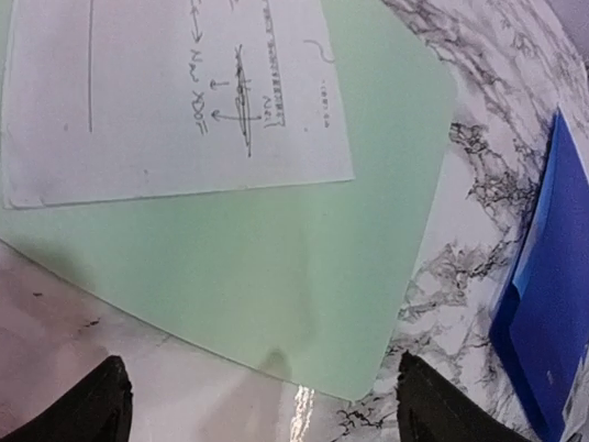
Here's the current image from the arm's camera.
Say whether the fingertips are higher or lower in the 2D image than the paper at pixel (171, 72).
The fingertips are lower in the 2D image.
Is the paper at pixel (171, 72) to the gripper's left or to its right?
Left, I think.
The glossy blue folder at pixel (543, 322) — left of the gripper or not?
no
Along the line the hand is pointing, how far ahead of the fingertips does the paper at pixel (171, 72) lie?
I'd say 8.7 cm.
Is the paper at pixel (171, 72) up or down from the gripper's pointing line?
In gripper coordinates, the vertical direction toward the paper at pixel (171, 72) is up.
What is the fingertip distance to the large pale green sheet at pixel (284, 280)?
It measures 6.3 cm.
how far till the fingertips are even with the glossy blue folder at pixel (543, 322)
10.5 cm ahead.
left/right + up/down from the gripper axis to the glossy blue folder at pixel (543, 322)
The gripper should go 22.9 cm right and 11.1 cm down.
